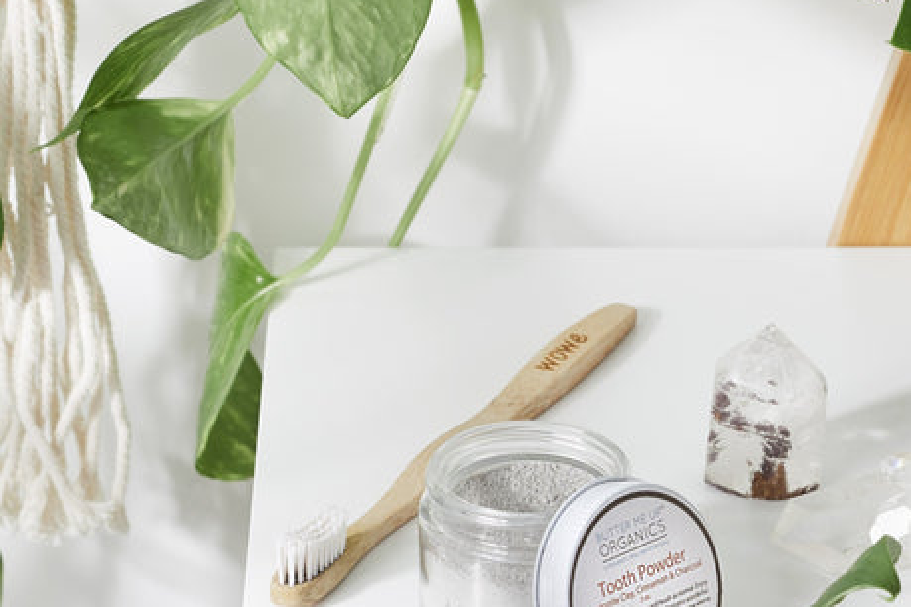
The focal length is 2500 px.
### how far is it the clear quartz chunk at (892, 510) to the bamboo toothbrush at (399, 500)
15 cm

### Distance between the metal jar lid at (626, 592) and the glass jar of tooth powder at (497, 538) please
4 cm

